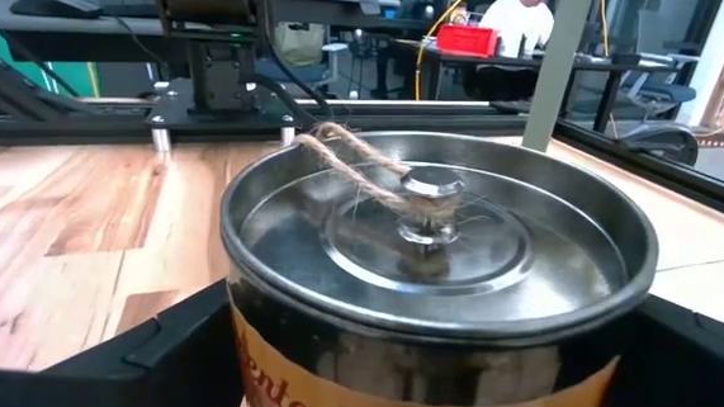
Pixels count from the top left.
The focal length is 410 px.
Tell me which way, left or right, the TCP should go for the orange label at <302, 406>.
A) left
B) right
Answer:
A
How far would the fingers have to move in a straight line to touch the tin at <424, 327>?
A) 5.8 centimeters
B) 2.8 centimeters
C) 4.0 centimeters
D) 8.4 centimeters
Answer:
A
